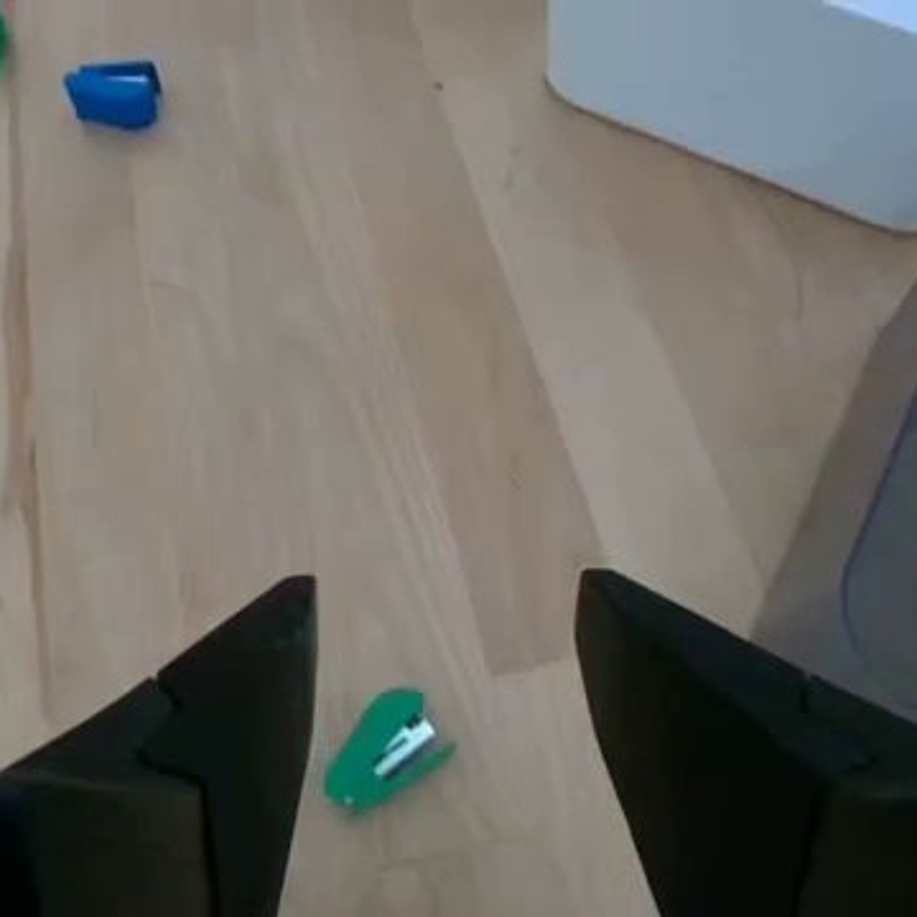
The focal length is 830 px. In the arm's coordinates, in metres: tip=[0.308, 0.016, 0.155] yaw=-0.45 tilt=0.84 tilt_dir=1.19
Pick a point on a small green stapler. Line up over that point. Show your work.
Small green stapler: at (385, 750)
Going straight down, the gripper lands at: (444, 762)
Gap right in the picture ≈ -0.017 m
Gap up in the picture ≈ 0.002 m
Picture right, in the arm's axes = (cos(yaw), sin(yaw)) = (cos(-0.45), sin(-0.45)) = (0.900, -0.435)
Picture up, in the arm's axes = (-sin(yaw), cos(yaw)) = (0.435, 0.900)
Move = gap right * picture right + gap up * picture up = -0.017 * (0.900, -0.435) + 0.002 * (0.435, 0.900) = (-0.014, 0.009) m
Target = tip + move = (0.308, 0.016) + (-0.014, 0.009) = (0.294, 0.025) m
Length of the move = sqrt((-0.014)^2 + 0.009^2) = 0.017 m
Already lined up (within 0.02 m)? 0.017 < 0.02, so yes
